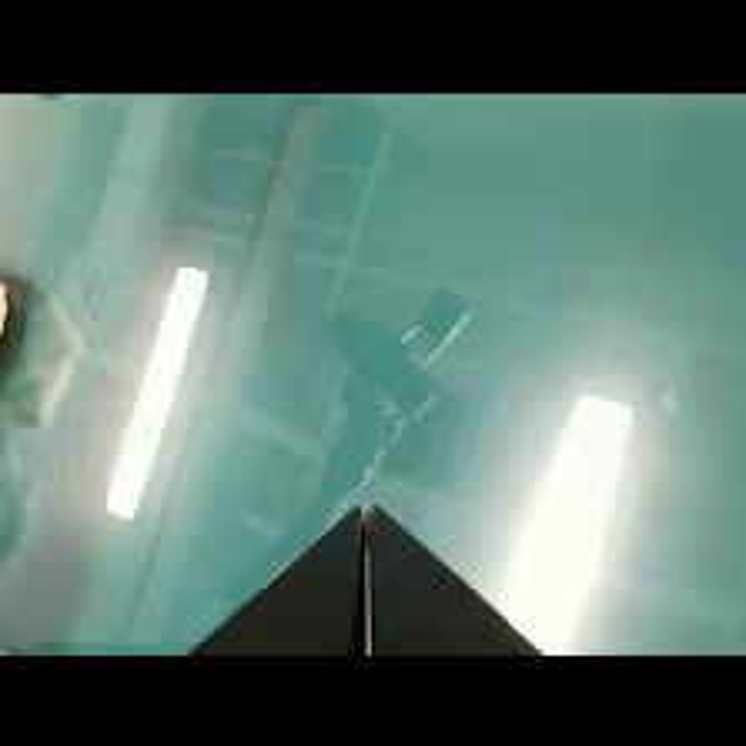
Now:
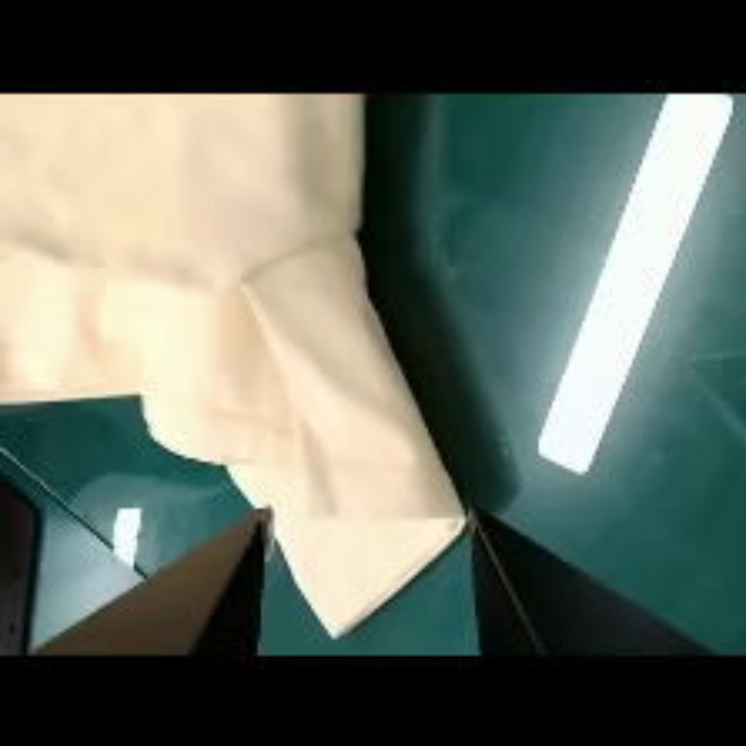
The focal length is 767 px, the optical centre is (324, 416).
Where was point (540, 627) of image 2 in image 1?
on the gripper
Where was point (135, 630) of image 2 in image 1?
on the gripper
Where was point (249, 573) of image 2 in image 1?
on the gripper
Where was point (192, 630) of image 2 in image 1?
on the gripper
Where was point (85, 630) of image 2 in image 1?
on the gripper
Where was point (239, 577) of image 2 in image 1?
on the gripper
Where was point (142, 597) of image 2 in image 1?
on the gripper
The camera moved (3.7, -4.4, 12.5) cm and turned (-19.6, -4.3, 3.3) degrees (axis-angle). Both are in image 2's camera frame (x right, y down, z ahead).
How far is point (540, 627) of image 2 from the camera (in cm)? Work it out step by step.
Same point in image 1: it moves with the camera, so can't triangulate
Depth ≈ 11.6 cm
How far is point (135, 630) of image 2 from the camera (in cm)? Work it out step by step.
Same point in image 1: it moves with the camera, so can't triangulate
Depth ≈ 11.1 cm
